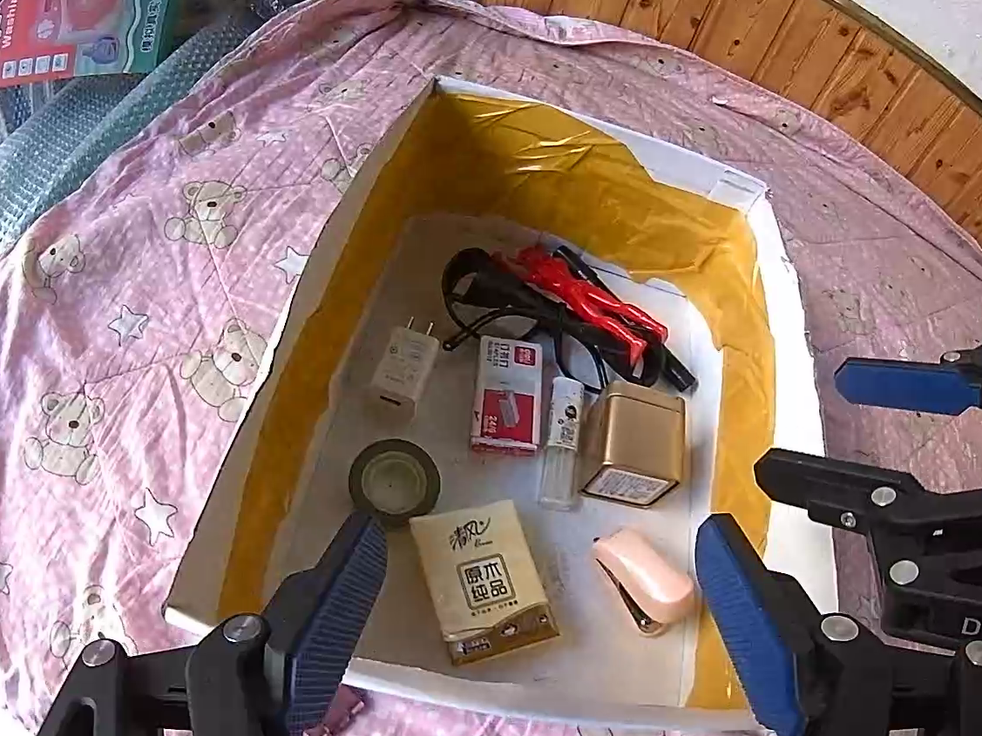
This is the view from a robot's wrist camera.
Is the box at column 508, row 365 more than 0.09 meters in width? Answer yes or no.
No.
